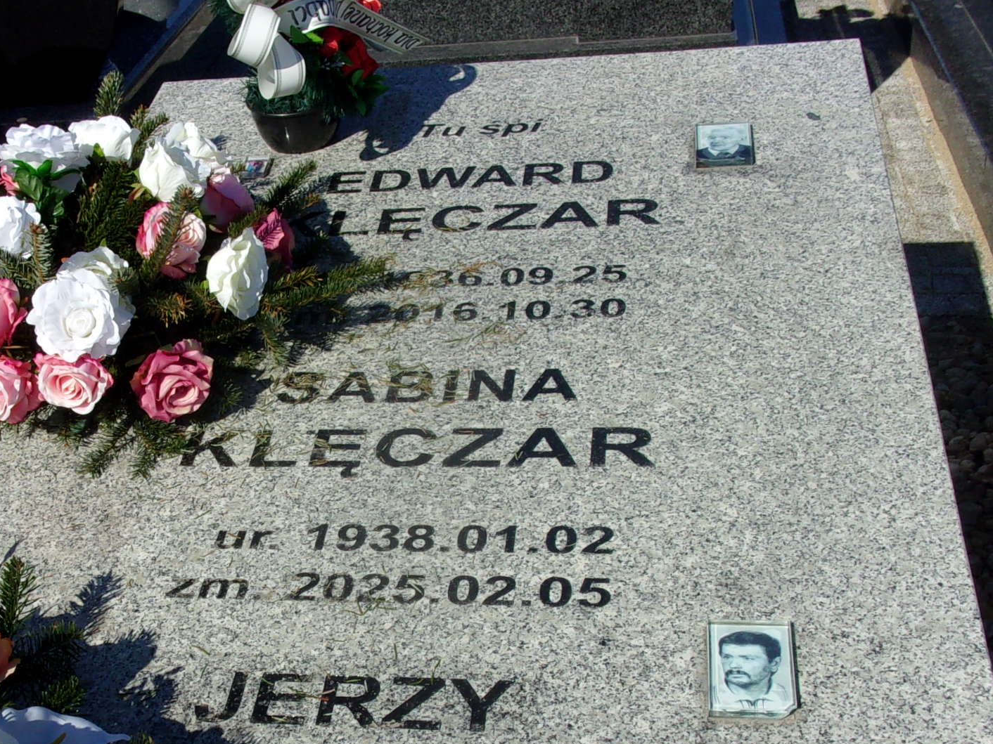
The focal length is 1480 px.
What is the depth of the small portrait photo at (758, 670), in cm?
112.5
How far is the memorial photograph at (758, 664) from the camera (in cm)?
112.5
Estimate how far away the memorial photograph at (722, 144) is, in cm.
174.6
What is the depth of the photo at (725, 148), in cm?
174.6
